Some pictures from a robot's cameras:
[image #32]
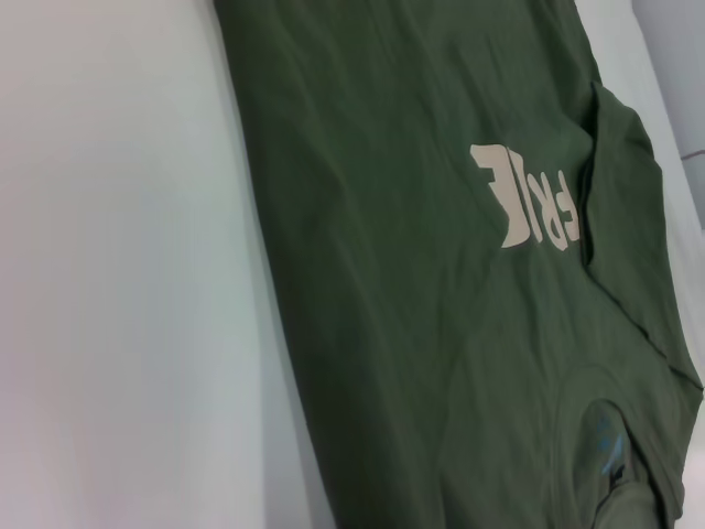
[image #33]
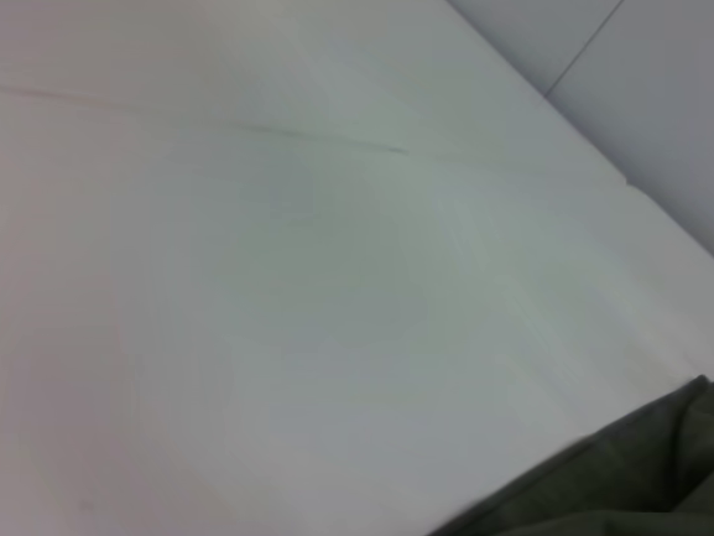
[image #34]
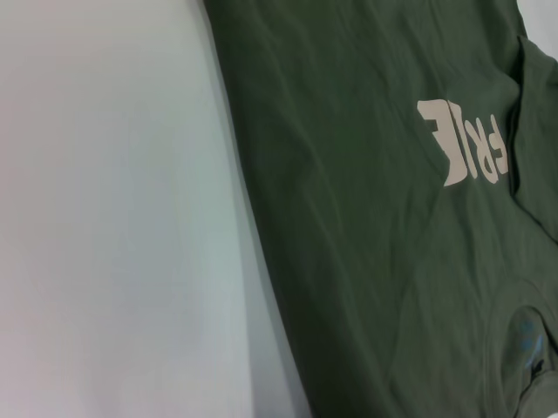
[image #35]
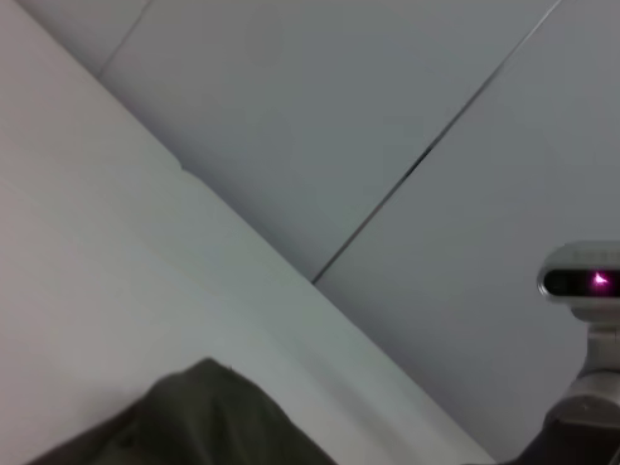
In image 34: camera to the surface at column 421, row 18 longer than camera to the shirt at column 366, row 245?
Yes.
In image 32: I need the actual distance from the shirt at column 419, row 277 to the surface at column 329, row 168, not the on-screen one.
2.4 inches.
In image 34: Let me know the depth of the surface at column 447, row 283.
11.5 inches.
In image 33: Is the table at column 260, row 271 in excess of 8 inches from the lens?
Yes.
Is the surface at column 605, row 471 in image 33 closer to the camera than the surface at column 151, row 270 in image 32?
No.
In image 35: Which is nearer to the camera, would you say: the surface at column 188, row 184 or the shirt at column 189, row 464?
The shirt at column 189, row 464.
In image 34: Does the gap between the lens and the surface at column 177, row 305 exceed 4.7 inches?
Yes.
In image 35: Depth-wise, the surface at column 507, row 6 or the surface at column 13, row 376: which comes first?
The surface at column 13, row 376.
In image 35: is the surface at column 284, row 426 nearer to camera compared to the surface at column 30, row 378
No.
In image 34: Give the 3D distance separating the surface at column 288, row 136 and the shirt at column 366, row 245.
2.5 inches.
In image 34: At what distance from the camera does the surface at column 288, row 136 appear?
8.3 inches.
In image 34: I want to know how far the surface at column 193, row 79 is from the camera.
7.5 inches.
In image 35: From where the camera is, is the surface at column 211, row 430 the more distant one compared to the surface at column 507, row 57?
No.
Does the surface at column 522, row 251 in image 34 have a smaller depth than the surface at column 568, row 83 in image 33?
Yes.
